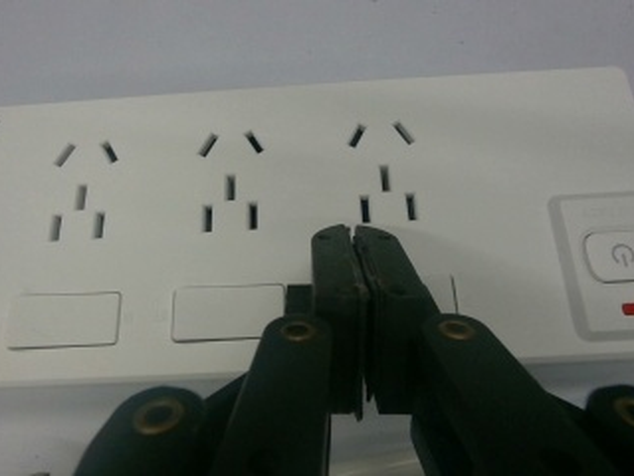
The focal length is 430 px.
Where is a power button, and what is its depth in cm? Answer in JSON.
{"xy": [623, 256], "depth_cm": 11.0}
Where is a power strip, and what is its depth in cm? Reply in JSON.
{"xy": [125, 213], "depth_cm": 12.3}
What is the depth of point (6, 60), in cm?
17.4
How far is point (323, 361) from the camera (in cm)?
6.5
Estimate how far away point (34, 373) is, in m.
0.110
